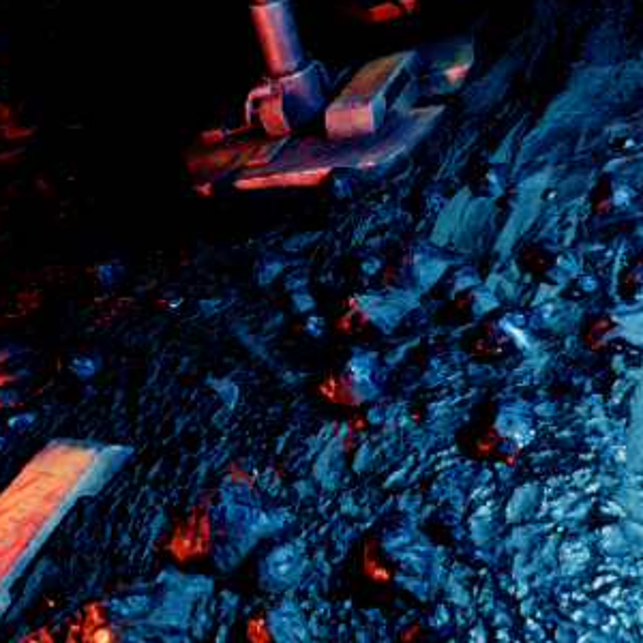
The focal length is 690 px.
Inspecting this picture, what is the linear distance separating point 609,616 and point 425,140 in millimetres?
3034

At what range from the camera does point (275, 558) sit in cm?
204

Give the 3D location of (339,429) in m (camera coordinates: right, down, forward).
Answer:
(0.07, 0.38, 2.45)

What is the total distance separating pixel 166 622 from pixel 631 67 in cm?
374

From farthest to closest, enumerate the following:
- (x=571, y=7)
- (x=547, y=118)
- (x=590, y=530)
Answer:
(x=571, y=7) → (x=547, y=118) → (x=590, y=530)

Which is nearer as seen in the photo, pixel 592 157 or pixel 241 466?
pixel 241 466

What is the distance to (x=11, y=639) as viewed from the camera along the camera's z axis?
2206 millimetres

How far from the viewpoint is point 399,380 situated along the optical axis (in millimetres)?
2579

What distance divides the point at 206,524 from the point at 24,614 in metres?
0.68

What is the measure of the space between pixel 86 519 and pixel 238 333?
1055mm

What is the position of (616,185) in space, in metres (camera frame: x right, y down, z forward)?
(1.31, -0.60, 2.96)

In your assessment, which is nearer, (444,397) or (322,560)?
(322,560)

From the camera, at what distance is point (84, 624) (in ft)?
6.75

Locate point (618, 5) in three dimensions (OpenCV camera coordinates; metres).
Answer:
(2.07, -2.19, 4.59)

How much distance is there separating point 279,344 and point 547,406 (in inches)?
49.1

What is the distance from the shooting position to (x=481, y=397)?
2377mm

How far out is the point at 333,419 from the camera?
8.20 feet

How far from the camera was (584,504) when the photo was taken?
1901mm

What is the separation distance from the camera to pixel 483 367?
2.50m

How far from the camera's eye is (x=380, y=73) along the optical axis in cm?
445

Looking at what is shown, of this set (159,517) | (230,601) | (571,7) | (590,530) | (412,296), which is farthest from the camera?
(571,7)

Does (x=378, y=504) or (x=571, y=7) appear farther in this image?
(x=571, y=7)

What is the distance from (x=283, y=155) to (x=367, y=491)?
2818 millimetres
